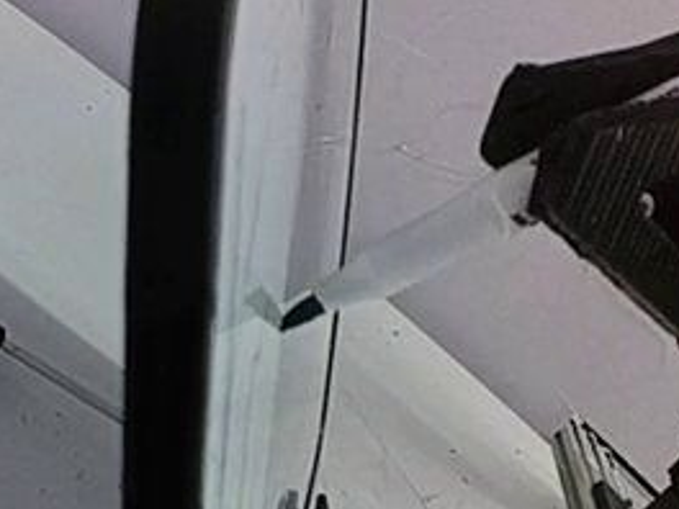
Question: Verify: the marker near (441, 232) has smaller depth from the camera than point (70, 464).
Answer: yes

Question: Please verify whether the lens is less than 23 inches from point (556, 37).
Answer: no

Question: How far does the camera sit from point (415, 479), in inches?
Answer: 20.4 inches

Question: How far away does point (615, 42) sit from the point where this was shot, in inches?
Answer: 29.6 inches

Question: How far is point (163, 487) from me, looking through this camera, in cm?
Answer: 6.3 centimeters

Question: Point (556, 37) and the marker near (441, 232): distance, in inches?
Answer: 26.7 inches

